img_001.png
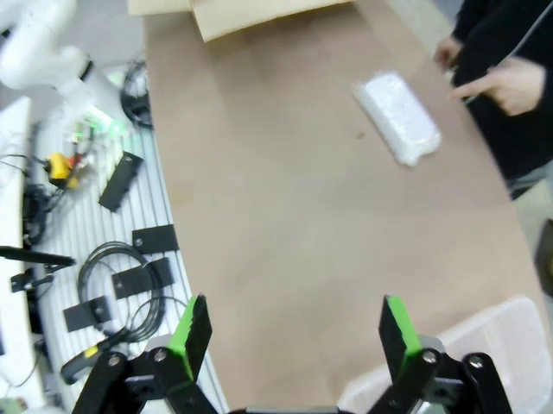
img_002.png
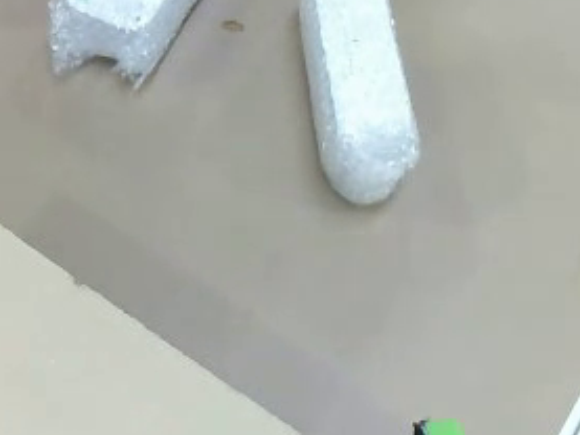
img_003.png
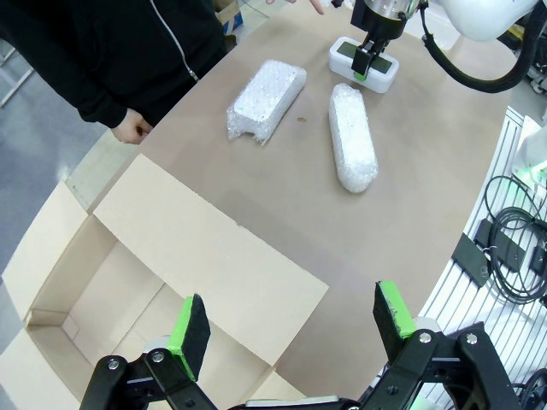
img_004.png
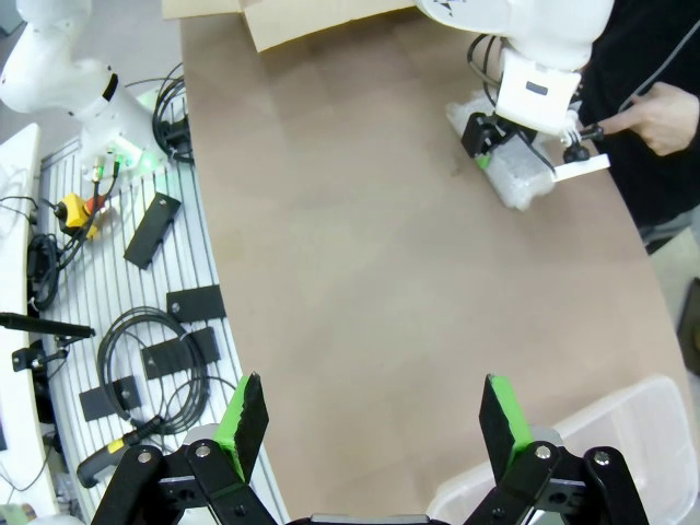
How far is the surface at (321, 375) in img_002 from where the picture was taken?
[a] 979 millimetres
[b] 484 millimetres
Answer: [b]
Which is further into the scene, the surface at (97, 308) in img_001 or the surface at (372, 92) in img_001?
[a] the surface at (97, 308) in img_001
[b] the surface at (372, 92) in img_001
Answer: [a]
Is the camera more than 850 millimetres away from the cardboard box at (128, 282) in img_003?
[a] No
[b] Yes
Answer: [a]
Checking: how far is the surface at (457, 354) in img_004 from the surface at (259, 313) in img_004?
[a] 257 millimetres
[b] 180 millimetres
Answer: [a]
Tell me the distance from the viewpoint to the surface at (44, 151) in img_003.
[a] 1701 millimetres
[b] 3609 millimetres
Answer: [a]
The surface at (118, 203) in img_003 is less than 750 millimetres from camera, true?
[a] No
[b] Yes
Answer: [b]
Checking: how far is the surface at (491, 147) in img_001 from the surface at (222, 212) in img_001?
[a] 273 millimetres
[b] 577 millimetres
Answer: [b]
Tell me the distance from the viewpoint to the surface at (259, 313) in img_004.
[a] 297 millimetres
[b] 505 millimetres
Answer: [b]
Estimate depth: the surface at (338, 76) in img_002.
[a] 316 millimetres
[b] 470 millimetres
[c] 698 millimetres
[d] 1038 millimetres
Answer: [b]
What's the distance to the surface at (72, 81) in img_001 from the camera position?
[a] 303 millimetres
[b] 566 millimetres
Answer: [b]
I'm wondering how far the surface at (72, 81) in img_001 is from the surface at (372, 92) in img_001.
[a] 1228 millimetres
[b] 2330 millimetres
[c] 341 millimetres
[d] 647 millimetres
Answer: [d]
